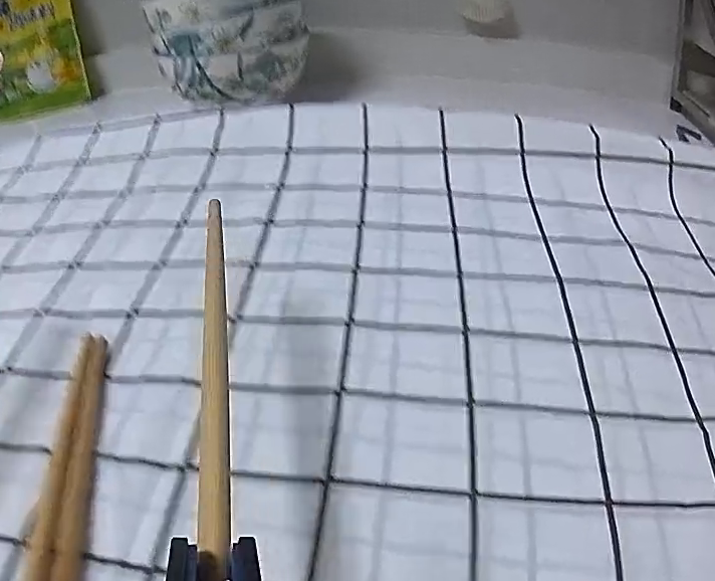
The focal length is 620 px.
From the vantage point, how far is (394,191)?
1.130ft

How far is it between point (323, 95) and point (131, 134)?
159 millimetres

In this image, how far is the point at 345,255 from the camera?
293 mm

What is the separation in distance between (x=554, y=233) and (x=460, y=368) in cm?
12.0

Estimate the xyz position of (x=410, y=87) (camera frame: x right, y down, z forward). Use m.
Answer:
(0.051, -0.172, 0.508)

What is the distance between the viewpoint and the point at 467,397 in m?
0.221

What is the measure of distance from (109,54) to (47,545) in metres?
0.494

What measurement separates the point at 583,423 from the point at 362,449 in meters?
0.083

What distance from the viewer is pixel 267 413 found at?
0.213 m

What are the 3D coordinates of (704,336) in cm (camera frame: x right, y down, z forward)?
(16.0, 1.2, 25.1)

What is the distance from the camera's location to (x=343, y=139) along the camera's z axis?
0.378 meters

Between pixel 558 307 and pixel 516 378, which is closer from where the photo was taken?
pixel 516 378

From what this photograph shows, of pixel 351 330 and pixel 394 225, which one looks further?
pixel 394 225

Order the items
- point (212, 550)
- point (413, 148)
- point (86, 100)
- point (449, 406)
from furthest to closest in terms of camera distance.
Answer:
1. point (86, 100)
2. point (413, 148)
3. point (449, 406)
4. point (212, 550)

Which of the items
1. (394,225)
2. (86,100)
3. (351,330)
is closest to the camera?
(351,330)

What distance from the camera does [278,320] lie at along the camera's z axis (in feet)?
0.835

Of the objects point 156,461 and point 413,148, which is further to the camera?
point 413,148

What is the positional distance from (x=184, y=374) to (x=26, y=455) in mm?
68

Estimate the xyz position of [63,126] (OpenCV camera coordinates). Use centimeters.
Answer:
(-24.6, -15.5, 48.8)

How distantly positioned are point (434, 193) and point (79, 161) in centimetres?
23.4

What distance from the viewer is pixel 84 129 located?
41.0 cm

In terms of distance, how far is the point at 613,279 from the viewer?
0.281m

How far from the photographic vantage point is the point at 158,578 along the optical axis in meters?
0.159
